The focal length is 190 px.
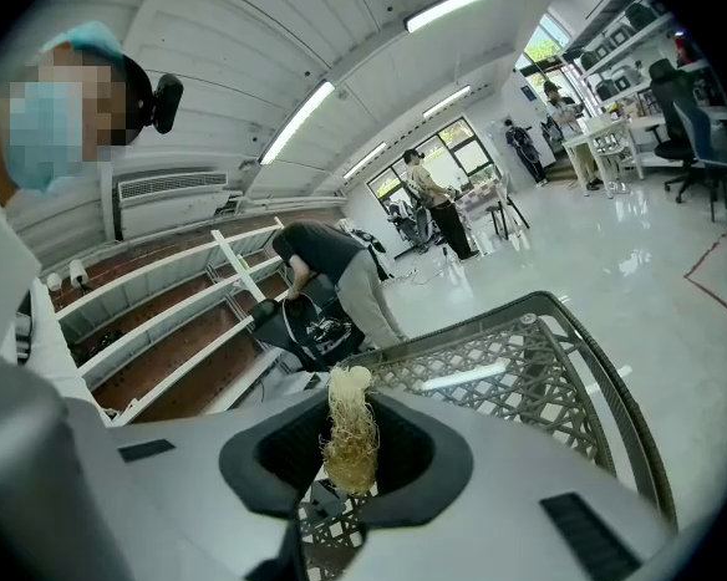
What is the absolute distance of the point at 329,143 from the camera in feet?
9.41

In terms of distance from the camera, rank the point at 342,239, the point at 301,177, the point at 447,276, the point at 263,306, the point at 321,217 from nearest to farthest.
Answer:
the point at 342,239 → the point at 263,306 → the point at 447,276 → the point at 301,177 → the point at 321,217

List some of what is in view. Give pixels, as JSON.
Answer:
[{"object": "tan fibre scrubber", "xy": [351, 434]}]

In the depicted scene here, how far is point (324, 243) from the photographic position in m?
1.04

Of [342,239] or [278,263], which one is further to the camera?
[278,263]

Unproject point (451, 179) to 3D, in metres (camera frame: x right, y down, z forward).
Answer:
(2.450, -3.056, 4.560)

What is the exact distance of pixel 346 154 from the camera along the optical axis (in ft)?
11.19

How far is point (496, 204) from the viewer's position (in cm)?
200.7

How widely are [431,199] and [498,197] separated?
33.11 inches

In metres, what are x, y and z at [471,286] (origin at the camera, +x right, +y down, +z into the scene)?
(1.141, -0.043, 1.857)

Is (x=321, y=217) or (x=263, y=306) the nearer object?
(x=263, y=306)

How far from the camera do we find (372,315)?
1061 millimetres

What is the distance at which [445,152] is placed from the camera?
14.068 feet

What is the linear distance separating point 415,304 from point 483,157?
480.8cm

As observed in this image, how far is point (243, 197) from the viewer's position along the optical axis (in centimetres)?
226.0

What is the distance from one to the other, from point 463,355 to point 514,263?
76.28 inches

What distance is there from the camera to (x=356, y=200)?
508.5cm

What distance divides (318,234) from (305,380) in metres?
1.49
